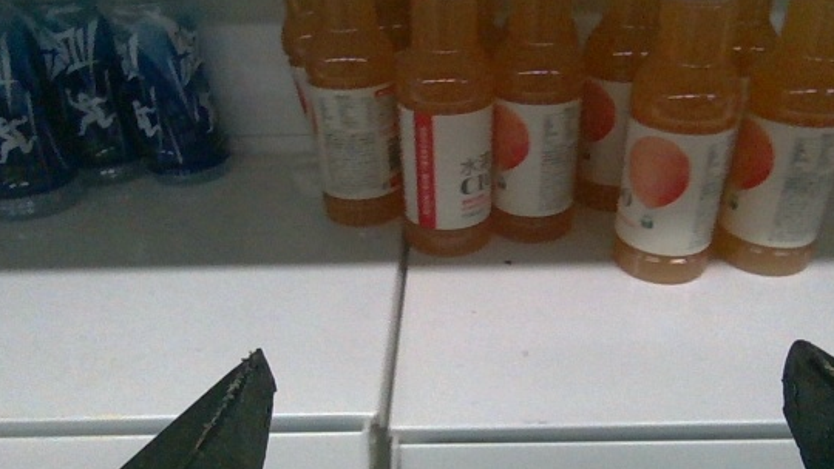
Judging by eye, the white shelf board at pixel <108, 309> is 0.38 metres from the camera.
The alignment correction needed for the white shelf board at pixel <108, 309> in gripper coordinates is 0.23 metres to the left and 0.16 metres down.
